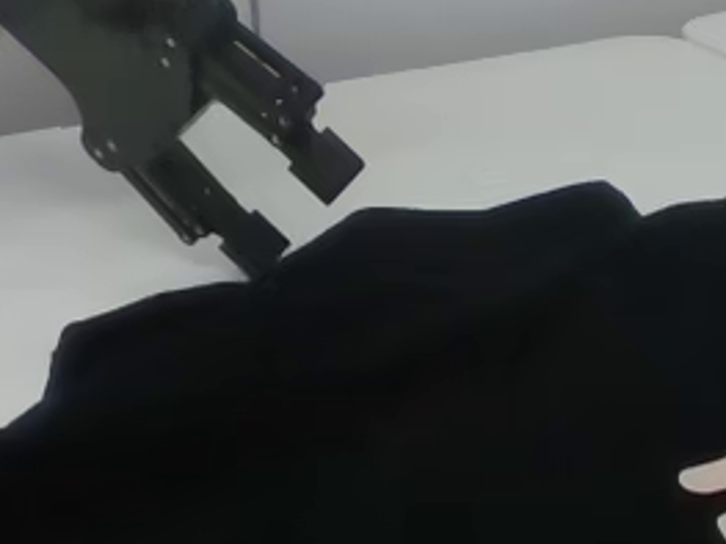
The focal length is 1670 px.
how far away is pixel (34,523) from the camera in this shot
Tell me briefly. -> Somewhere near 17.7 inches.
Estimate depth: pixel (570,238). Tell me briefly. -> About 23.2 inches.
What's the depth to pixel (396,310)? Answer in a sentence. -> It's 21.5 inches away.
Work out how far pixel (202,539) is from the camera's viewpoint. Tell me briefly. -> 17.3 inches or so.
